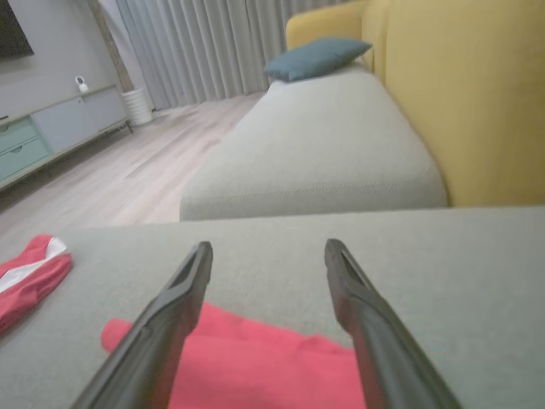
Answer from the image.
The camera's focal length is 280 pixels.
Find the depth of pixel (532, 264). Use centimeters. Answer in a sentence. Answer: Pixel (532, 264) sits about 25 centimeters away.
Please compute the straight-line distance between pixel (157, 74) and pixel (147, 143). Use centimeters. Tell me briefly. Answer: Approximately 174 centimeters.
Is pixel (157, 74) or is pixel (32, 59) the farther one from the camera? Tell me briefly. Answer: Pixel (157, 74).
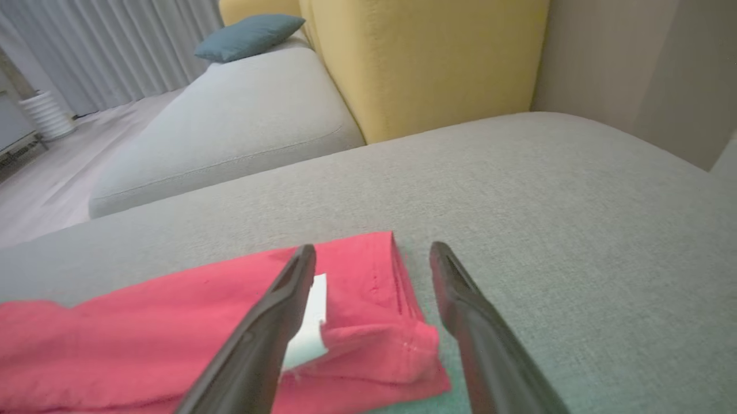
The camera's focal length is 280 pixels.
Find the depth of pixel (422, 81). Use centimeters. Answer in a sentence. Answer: Pixel (422, 81) sits about 44 centimeters away.
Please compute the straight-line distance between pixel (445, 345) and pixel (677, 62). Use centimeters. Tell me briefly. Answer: Approximately 46 centimeters.
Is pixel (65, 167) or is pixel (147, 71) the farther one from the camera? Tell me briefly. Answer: Pixel (147, 71).
